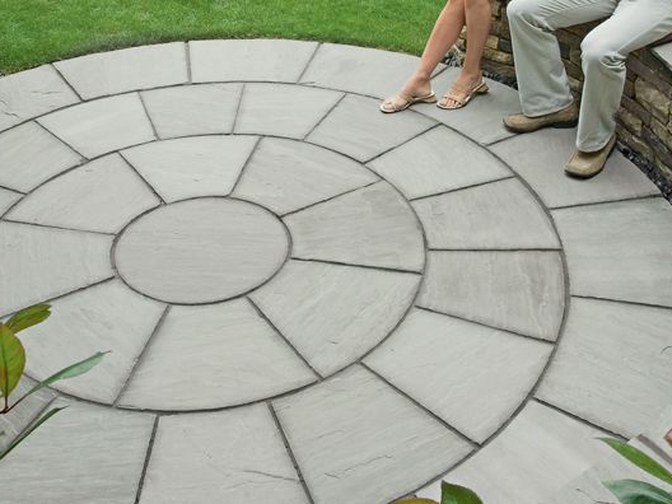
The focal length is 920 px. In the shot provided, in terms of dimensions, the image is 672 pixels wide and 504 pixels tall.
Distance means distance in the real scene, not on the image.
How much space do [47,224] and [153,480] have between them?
1.56 metres

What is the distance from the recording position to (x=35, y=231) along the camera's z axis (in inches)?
154

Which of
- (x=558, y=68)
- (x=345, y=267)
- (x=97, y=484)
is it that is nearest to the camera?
(x=97, y=484)

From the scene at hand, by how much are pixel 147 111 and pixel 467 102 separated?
167 centimetres

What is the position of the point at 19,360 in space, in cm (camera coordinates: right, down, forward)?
(-42, 15, 123)

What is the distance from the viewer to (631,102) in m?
4.36

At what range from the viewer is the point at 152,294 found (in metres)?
3.56

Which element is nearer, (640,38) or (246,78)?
(640,38)

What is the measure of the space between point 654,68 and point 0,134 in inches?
124

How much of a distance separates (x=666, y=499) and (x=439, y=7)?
519cm

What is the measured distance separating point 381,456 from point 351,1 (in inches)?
152

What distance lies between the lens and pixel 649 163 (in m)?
4.27

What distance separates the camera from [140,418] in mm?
3029

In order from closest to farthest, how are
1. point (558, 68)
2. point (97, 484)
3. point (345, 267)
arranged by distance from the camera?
point (97, 484)
point (345, 267)
point (558, 68)

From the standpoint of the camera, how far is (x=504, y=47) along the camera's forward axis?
5.04m

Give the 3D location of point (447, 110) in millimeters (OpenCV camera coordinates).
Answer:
(575, -733, 4760)

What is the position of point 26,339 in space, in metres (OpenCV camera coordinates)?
(-1.12, 0.32, 3.34)

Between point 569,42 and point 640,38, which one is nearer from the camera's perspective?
point 640,38

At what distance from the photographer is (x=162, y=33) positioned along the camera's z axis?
18.3 feet

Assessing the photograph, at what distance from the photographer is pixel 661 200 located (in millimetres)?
4029

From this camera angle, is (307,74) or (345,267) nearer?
(345,267)

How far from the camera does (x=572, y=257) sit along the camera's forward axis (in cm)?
370

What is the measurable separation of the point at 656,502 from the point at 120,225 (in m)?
3.12
